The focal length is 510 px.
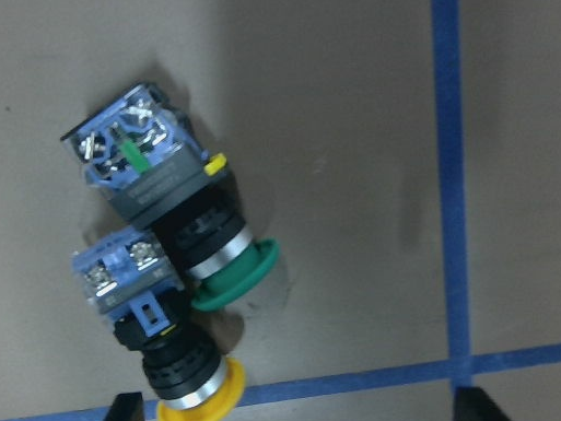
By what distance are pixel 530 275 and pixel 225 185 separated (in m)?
0.135

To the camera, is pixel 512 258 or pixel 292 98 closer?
pixel 292 98

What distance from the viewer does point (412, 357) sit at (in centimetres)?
22.7

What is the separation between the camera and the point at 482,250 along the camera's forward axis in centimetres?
21.5

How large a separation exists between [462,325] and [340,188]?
0.084m

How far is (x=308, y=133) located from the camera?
0.195 metres

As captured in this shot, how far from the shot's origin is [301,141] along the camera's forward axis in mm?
196

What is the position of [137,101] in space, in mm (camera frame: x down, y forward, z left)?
(-35, 161, 46)

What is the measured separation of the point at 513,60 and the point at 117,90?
0.482 feet

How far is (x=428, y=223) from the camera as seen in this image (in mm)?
210

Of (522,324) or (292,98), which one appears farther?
(522,324)

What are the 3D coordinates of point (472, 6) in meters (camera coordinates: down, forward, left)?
(-0.074, 0.187, -0.069)

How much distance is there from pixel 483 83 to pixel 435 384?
13.2 cm

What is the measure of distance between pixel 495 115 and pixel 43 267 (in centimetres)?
18.8

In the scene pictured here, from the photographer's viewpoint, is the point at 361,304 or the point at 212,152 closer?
the point at 212,152

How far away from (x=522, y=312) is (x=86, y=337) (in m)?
0.188

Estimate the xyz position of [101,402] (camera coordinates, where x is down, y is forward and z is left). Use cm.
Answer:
(8.5, 22.0, 8.0)

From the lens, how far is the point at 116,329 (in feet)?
0.553

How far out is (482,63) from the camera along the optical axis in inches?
7.61

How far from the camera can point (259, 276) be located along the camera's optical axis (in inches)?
6.76

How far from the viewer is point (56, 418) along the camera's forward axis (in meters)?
0.220
